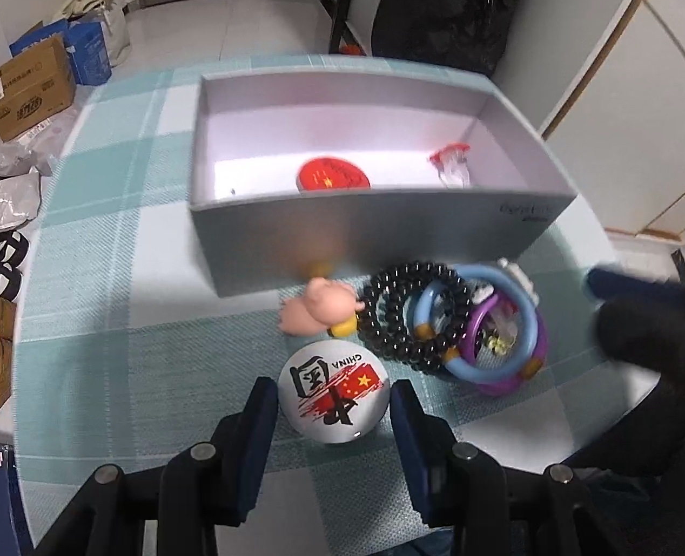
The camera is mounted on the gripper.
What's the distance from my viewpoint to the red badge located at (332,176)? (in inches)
7.4 in

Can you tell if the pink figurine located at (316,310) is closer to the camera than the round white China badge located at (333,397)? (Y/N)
N

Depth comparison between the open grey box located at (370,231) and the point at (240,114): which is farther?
The point at (240,114)

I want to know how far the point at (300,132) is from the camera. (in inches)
7.4 in

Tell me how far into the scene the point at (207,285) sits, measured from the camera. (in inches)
5.8 in

